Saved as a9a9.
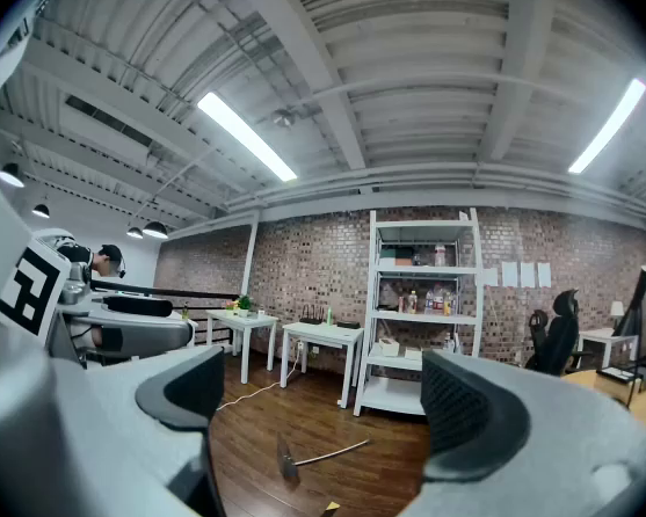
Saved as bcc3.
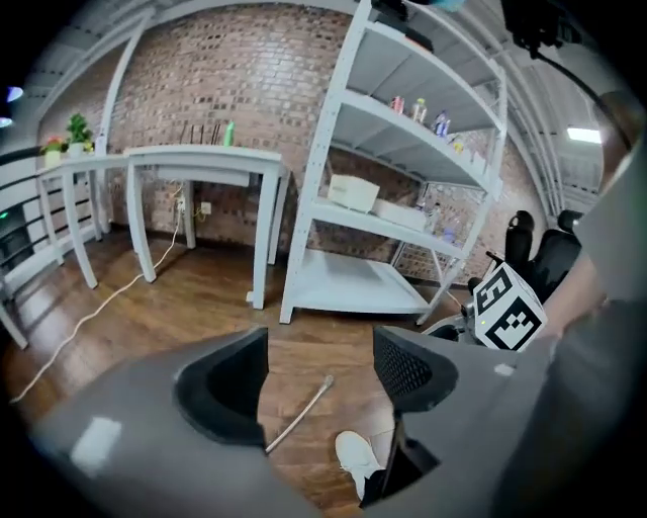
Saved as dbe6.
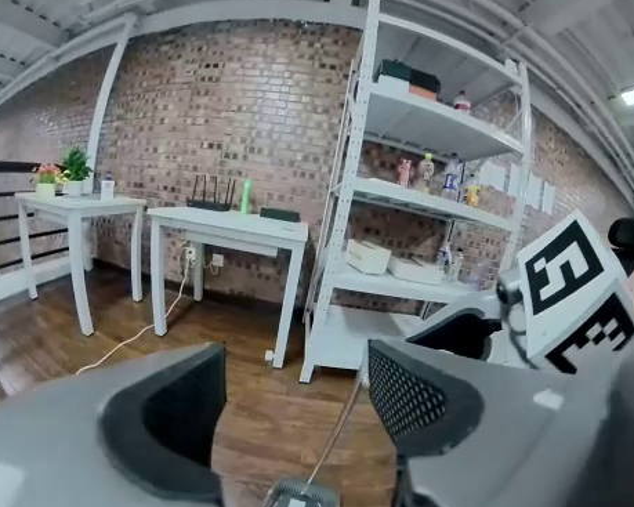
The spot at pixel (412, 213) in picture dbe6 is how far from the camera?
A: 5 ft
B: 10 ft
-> A
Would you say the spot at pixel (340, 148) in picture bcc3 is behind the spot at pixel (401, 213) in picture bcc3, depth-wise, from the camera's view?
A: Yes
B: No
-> A
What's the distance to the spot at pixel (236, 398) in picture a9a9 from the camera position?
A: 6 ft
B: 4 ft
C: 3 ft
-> B
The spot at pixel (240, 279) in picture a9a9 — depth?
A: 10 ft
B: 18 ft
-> A
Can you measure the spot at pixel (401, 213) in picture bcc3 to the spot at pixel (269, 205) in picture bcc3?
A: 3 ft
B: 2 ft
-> B
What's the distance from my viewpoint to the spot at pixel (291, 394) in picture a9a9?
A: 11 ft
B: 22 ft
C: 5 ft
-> C
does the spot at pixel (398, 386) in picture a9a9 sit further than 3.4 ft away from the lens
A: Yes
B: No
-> A
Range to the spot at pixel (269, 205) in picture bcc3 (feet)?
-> 2 ft
